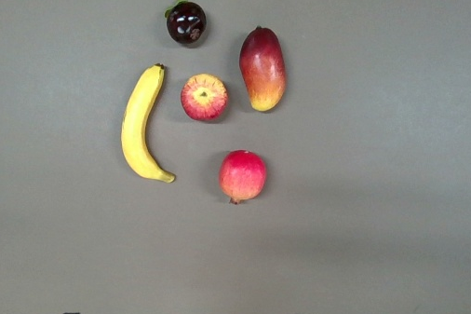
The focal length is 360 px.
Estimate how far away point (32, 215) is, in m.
0.660
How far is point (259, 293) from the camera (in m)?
0.660
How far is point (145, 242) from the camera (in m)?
0.656
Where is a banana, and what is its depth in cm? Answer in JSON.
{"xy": [142, 99], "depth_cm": 57.5}
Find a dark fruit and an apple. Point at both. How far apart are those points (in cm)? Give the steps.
Dark fruit: pixel (185, 18), depth ≈ 53.7 cm
Apple: pixel (204, 95), depth ≈ 54.1 cm
Offset in the image plane ≈ 11.8 cm
Depth offset = 54.1 − 53.7 = 0.4 cm
Total distance = √(offset in the image plane² + depth offset²) = √(11.8² + 0.4²) = 11.8 cm
